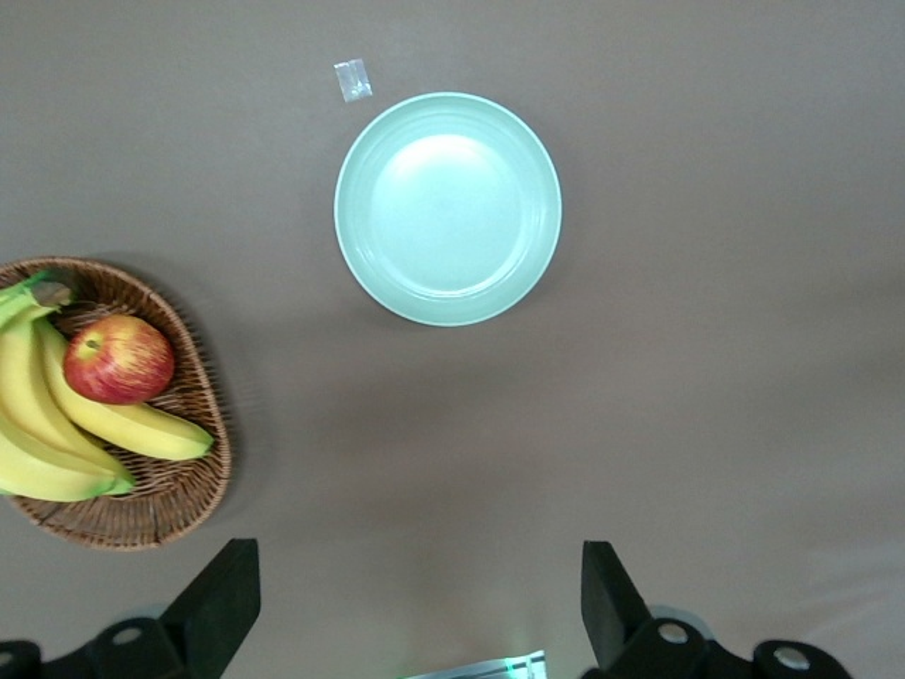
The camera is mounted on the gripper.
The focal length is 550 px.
From the red-yellow apple, the jaws are off to the right as seen in the photo.
Horizontal move in the image needed to bring the mint-green plate @ (447, 211) to the red-yellow apple: left.
the on-screen vertical direction for getting the mint-green plate @ (447, 211) to the red-yellow apple is down
